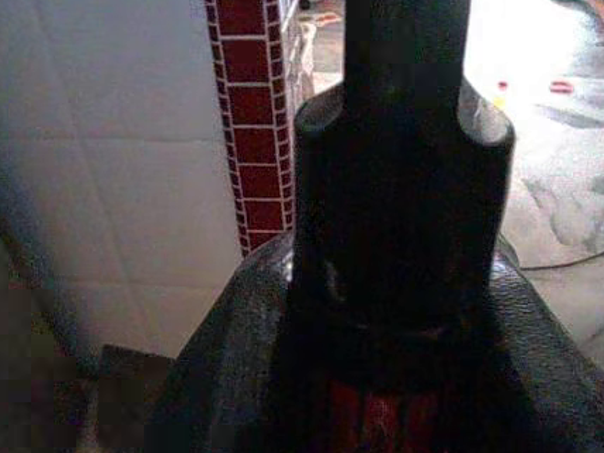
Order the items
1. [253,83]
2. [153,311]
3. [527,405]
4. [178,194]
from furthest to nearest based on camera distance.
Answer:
[153,311]
[178,194]
[253,83]
[527,405]

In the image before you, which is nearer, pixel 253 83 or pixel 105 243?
pixel 253 83

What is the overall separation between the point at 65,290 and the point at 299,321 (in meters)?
0.86

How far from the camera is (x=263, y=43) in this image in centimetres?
54.9

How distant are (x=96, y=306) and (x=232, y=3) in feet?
1.74

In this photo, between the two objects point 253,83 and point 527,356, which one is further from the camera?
point 253,83

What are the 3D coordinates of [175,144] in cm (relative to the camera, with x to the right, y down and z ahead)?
(-14.0, -9.2, 64.7)

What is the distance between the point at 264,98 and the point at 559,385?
551mm

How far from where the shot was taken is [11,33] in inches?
22.82

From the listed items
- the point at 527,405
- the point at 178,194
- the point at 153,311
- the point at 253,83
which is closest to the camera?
the point at 527,405

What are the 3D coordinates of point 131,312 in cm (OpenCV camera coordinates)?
(-25.2, 12.7, 86.8)

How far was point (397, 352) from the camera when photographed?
64 mm

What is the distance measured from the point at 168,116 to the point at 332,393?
58.7 centimetres

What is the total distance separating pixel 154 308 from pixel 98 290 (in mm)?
83

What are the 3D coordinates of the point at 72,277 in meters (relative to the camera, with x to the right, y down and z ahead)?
(-0.325, 0.072, 0.833)

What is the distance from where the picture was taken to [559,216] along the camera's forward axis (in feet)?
4.17

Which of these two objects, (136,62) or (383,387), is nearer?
(383,387)

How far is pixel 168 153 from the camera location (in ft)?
2.15

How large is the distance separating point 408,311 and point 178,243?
2.347 ft

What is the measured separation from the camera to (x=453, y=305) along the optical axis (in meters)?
0.06

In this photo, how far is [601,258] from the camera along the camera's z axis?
45.46 inches

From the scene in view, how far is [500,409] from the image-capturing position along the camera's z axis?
0.06 metres

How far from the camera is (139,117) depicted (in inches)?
24.74
